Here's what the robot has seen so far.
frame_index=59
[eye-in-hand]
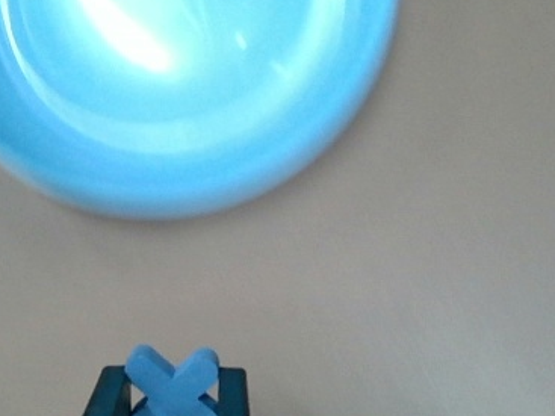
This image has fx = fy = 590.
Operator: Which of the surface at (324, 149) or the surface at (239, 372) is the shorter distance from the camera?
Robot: surface at (239, 372)
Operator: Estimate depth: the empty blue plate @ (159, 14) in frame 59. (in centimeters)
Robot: 24.6
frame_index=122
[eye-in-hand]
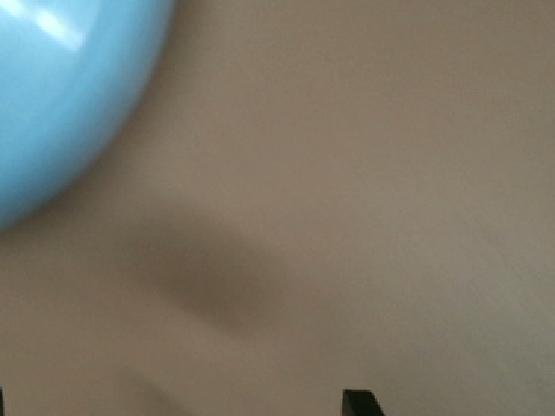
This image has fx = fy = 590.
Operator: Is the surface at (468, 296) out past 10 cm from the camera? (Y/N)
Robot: Y
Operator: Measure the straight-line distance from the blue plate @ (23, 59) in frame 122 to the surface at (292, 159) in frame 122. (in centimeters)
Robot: 9.6
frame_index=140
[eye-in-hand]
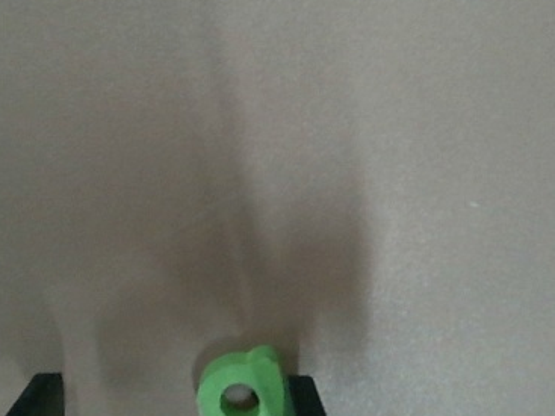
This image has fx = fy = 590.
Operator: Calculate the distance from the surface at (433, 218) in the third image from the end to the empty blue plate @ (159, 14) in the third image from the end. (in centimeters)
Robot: 14.7
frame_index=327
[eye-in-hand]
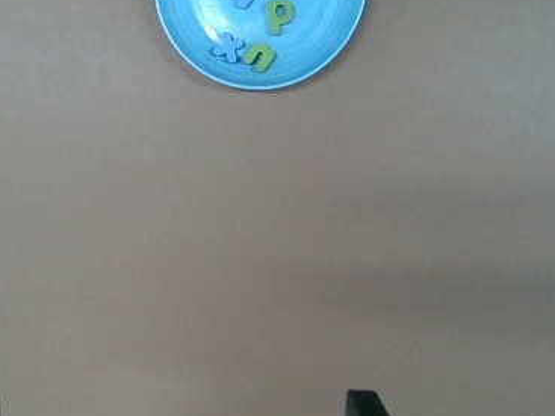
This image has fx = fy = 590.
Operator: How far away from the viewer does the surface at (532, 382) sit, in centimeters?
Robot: 64.6
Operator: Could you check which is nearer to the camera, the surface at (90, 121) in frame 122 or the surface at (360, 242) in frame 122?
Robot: surface at (90, 121) in frame 122
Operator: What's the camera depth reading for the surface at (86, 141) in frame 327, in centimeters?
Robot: 57.8
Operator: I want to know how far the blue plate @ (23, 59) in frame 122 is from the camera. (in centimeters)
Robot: 18.4
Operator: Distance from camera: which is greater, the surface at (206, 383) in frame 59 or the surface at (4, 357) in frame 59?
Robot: surface at (4, 357) in frame 59
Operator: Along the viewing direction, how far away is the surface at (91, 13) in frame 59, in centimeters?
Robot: 24.3
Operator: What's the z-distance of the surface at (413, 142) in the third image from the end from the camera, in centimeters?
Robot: 20.6
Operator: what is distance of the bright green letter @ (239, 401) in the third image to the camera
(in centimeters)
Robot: 16.0
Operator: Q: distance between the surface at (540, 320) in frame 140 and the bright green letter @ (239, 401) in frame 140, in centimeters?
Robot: 8.2
